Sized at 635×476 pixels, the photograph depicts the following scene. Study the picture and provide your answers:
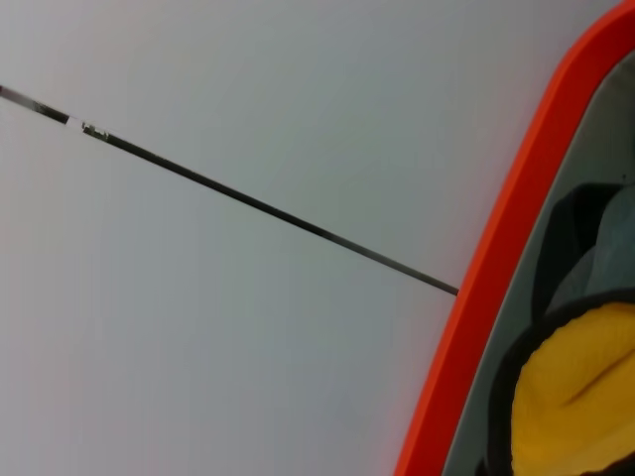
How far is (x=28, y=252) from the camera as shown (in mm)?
256

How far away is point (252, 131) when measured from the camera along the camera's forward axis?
10.30 inches

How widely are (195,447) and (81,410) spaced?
0.053 metres

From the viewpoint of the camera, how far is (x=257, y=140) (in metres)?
0.262

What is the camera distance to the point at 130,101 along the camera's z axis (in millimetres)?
252

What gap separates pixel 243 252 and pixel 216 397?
0.068 metres

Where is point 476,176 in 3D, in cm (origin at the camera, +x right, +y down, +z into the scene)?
(7.6, -3.0, 27.8)

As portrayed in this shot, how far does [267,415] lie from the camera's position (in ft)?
0.931

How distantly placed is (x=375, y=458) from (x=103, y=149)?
0.628ft

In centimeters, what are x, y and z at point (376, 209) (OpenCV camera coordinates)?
(3.0, -1.4, 27.5)

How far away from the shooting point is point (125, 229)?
261 mm

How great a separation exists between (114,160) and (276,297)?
0.301 feet

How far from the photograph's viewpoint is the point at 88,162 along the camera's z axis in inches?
10.01

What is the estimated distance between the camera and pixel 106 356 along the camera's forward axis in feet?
0.877

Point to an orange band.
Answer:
(496,278)
